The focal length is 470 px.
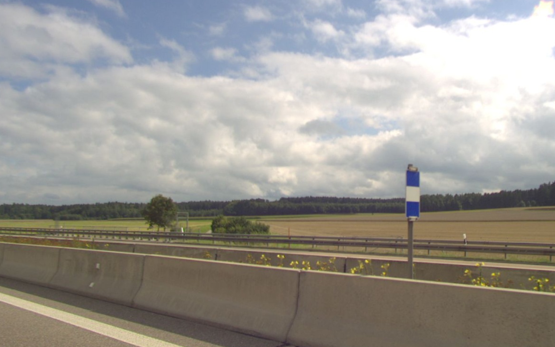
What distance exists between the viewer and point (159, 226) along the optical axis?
80.2 m

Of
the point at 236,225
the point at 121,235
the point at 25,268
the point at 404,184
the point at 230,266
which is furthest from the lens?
the point at 236,225

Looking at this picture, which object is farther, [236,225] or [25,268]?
[236,225]

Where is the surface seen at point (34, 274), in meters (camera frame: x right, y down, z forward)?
(-5.42, 2.24, 11.05)

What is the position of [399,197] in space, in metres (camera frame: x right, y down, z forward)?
(1.43, 0.27, 5.37)

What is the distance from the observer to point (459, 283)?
6.32m

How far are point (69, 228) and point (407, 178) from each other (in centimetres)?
5838

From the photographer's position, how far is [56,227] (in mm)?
60213

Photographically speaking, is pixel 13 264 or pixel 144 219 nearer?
pixel 13 264

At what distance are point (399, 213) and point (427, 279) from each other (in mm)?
1835

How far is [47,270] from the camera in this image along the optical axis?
35.1ft

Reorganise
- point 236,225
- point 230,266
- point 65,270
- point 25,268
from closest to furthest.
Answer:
point 230,266 < point 65,270 < point 25,268 < point 236,225

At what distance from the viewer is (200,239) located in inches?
1460

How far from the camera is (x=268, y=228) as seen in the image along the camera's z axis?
70.3 metres

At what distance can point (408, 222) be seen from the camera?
535 centimetres

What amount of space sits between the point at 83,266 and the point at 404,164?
6808mm

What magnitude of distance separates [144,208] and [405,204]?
7975 cm

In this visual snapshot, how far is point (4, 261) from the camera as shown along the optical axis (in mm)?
12719

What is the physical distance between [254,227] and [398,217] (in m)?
67.1

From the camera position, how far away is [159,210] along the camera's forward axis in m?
80.8

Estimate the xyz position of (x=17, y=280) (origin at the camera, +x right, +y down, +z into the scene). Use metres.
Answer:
(-6.05, 2.45, 11.53)

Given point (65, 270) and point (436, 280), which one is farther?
point (65, 270)

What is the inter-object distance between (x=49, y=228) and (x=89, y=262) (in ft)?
191
